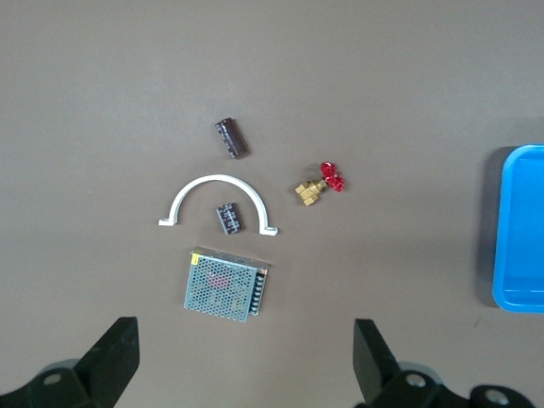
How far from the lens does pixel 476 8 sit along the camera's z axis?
21.38 inches

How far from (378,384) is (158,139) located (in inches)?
22.53

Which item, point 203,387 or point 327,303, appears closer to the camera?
point 327,303

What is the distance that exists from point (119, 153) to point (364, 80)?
0.43 metres

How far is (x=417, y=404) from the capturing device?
0.312 feet

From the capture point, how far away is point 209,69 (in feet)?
1.94

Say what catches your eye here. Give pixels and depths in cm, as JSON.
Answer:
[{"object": "capacitor", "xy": [232, 138], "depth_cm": 58.6}]

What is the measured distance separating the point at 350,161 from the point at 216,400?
1.655 ft

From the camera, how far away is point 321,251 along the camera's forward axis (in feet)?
2.04

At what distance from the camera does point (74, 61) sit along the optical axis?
60.7cm

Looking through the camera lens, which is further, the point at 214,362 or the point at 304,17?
the point at 214,362

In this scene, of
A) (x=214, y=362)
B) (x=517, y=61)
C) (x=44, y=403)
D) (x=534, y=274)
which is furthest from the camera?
(x=214, y=362)

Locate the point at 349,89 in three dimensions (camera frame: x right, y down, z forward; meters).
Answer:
(0.122, -0.182, 0.577)

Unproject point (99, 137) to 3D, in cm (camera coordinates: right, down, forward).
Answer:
(-29.8, -11.6, 62.4)

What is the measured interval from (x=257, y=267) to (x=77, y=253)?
0.34 m

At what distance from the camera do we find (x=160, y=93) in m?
0.60

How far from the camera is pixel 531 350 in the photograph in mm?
618

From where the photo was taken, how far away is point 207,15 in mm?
577
